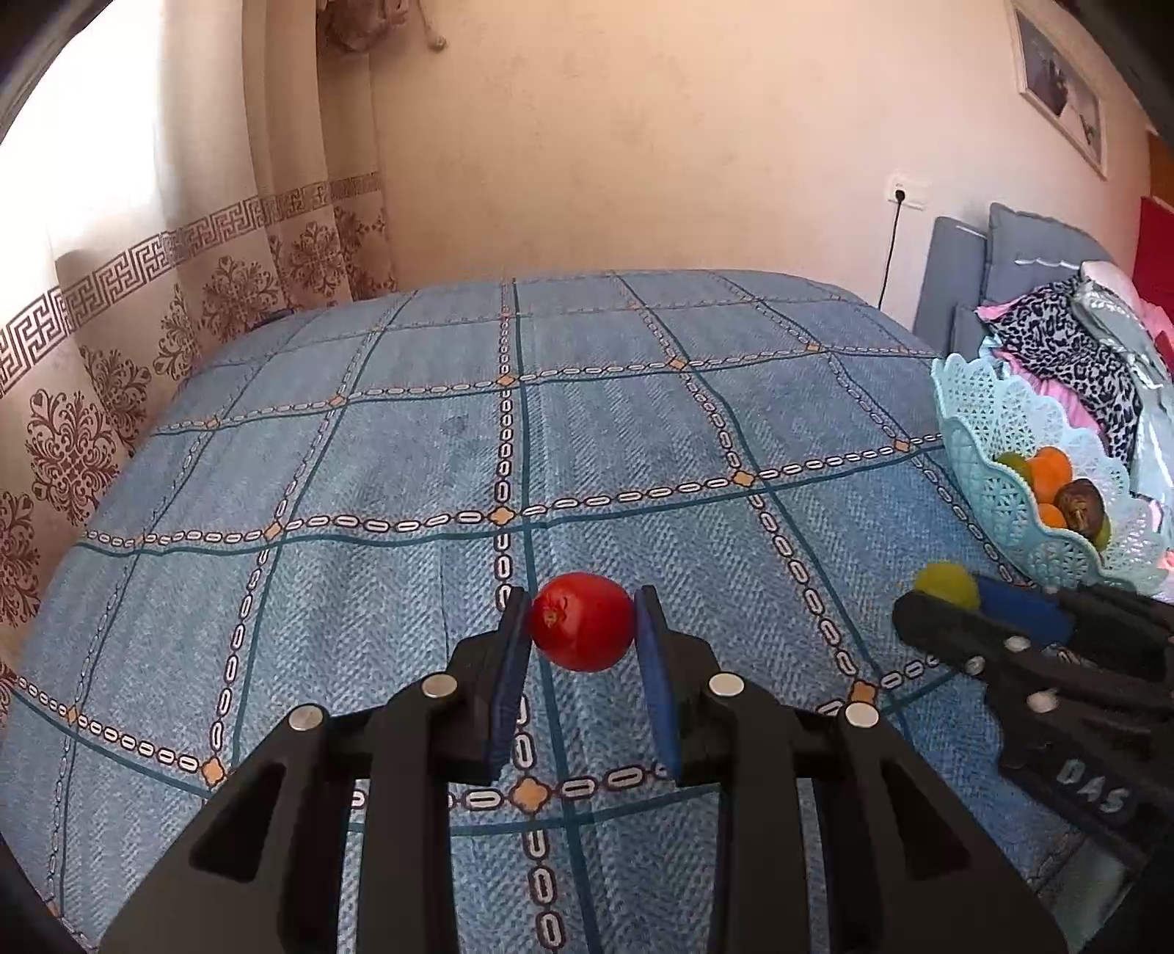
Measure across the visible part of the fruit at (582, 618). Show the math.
Actual span ≈ 2.7 cm
Endpoints: (582, 572), (582, 671)
Span in the image = 671 - 572 = 99 px
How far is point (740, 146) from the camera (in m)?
0.882
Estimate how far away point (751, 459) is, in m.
0.240
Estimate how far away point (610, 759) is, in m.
0.127
